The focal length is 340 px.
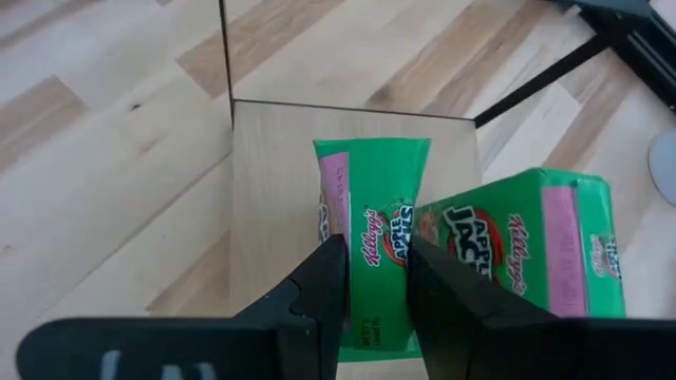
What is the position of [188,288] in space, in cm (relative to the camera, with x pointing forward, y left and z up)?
(24.8, 11.1, -7.1)

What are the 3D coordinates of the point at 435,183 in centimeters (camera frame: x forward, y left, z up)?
(26.1, -7.3, 0.7)

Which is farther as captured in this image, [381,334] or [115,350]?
[381,334]

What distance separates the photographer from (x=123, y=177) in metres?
0.253

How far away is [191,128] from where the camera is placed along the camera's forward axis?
0.896 ft

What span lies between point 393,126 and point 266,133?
3.84 inches

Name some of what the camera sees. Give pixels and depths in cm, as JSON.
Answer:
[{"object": "shelf board", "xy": [274, 190], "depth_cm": 23.1}]

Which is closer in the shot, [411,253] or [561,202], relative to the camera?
[411,253]

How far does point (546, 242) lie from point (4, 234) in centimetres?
32.0

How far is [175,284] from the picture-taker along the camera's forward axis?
9.71 inches

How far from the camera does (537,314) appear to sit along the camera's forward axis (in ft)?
0.197

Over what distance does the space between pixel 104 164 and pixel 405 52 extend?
284 millimetres

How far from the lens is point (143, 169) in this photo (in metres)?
0.257

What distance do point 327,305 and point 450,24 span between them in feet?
1.247

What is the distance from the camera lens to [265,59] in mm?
302

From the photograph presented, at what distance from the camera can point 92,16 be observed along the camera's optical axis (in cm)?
27.2

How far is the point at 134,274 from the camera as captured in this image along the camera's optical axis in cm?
24.0

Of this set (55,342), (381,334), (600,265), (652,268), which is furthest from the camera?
(652,268)
